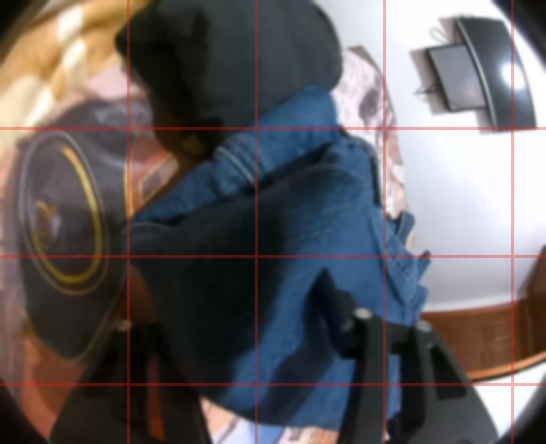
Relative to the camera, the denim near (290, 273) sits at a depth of 3.3 inches.
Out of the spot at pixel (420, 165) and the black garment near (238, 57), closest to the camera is the black garment near (238, 57).
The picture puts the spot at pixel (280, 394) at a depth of 3.2 inches.
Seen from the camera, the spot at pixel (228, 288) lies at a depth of 3.2 inches.
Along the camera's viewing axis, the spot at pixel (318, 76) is 7.0 inches out.
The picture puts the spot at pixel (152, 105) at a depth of 4.6 inches.
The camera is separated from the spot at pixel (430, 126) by 35.6 inches.
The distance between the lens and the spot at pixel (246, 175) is 4.3 inches.
